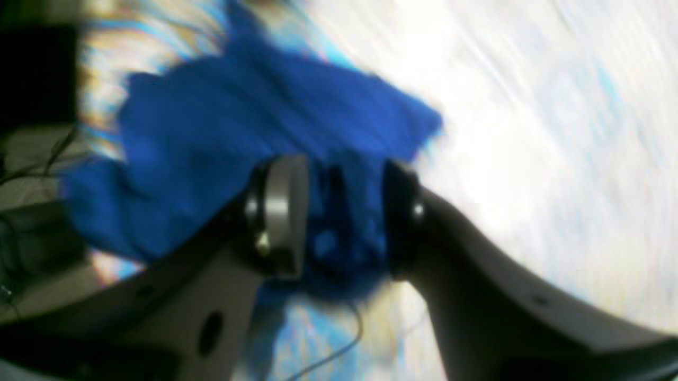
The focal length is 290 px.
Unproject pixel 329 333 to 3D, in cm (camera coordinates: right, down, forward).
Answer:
(-0.9, 12.2, 24.7)

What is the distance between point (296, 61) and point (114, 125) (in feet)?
0.448

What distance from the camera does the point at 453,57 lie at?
0.791 feet

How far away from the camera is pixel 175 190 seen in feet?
0.670

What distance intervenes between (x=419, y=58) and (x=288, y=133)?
0.124 m

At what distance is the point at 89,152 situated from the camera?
0.210 meters

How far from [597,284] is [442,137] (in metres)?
0.223

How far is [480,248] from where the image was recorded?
2.72 inches

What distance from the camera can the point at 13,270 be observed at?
0.194m

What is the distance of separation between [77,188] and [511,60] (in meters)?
0.344

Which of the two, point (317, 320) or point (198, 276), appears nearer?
point (198, 276)

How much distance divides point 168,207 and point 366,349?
0.198 metres

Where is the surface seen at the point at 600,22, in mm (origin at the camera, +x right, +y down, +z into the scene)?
(237, -154, 260)

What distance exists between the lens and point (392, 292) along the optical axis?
0.252 meters

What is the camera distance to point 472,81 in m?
0.246

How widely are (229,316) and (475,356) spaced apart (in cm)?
6.2

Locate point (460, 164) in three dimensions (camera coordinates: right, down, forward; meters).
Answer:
(0.104, -0.023, 0.251)

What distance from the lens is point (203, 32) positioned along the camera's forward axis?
20.7 centimetres

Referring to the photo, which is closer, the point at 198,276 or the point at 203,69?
the point at 198,276

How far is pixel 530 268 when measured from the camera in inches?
10.71

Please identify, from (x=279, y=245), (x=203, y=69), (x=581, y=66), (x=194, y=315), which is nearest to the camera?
(x=194, y=315)

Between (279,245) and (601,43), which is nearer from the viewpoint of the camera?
(279,245)

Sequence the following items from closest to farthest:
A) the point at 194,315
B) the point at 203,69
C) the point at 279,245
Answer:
the point at 194,315 → the point at 279,245 → the point at 203,69
